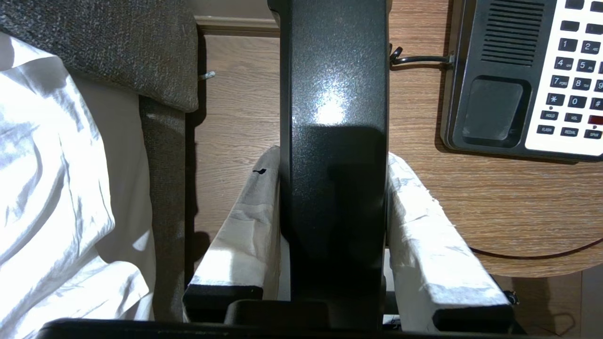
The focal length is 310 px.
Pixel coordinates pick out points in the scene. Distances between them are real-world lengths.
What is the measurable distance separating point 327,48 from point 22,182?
1.107 feet

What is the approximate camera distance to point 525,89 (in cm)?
28.5

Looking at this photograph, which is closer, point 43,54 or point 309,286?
point 309,286

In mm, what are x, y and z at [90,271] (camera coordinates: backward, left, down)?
(-352, 245, 113)

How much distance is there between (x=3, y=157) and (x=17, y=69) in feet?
0.284

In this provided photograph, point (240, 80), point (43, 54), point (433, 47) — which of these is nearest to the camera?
point (43, 54)

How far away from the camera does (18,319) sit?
0.921 feet

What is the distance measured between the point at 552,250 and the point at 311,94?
36.4cm

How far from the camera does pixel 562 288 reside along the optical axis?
94.2 cm

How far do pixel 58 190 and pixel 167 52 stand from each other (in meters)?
0.338

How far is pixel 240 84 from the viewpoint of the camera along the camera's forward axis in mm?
893

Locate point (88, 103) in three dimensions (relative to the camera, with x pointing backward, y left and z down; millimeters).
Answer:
(-372, 262, -88)

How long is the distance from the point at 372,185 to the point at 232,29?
897 millimetres

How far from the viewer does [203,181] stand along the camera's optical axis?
87.8cm

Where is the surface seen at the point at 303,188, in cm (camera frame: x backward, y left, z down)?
(-8.8, -0.1, 0.4)

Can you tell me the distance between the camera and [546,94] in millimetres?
285

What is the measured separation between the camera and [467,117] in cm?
28.9

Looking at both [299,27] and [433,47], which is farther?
[433,47]

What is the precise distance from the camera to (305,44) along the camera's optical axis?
0.086 metres

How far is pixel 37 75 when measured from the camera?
259 mm

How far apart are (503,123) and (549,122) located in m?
0.042

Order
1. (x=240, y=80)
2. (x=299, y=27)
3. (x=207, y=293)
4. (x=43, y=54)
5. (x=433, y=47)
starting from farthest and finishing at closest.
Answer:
(x=240, y=80) > (x=433, y=47) > (x=43, y=54) > (x=299, y=27) > (x=207, y=293)
